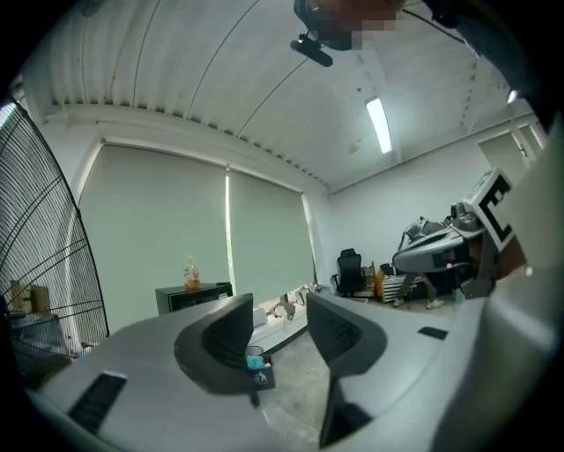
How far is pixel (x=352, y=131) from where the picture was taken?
1.74 m

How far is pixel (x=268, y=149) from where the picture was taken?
2.08 m

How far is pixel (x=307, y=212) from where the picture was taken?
2.93 m

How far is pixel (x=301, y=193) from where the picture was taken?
3.03 m

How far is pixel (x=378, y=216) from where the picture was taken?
2.77 m

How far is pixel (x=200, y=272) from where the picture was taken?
1.28 m

